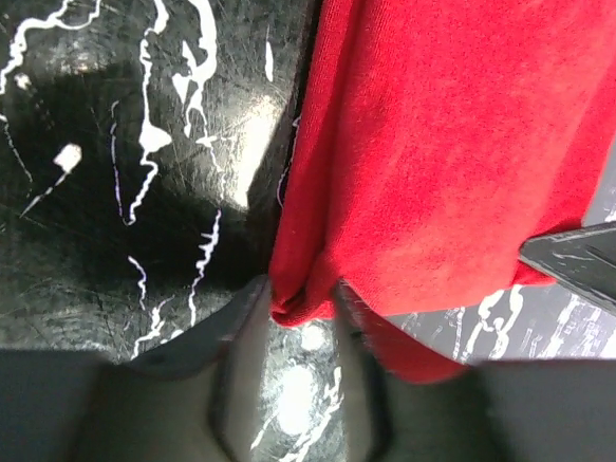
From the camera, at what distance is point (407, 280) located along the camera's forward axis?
185mm

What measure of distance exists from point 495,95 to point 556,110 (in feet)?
0.165

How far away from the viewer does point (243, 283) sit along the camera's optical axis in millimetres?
147

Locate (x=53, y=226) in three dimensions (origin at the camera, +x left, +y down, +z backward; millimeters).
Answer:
(65, -1, -103)

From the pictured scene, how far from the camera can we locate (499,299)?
0.289 m

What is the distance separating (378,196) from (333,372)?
0.102 meters

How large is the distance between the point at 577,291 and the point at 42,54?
0.276 metres

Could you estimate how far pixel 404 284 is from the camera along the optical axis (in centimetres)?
18.4

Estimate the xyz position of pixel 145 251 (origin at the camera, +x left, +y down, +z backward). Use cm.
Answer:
(4.8, 0.6, -12.0)

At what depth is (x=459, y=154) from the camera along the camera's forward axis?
17.2 cm

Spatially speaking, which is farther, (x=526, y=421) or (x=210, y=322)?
(x=210, y=322)

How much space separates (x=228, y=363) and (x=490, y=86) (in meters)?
0.149

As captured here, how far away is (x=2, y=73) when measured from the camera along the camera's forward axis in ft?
0.281

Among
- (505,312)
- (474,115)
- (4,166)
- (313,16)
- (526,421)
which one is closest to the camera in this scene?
(526,421)

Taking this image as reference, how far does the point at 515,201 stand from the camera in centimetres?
21.2

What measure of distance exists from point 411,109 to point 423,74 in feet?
0.039

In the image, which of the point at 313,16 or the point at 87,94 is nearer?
the point at 87,94

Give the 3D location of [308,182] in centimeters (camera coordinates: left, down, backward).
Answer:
(0.0, -1.6, -13.8)

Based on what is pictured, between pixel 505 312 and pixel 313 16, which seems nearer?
pixel 313 16

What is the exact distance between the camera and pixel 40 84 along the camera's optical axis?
90 millimetres

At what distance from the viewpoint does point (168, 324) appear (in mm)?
135

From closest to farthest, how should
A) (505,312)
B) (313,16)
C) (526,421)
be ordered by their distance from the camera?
(526,421)
(313,16)
(505,312)

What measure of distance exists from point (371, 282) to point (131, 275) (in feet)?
0.302
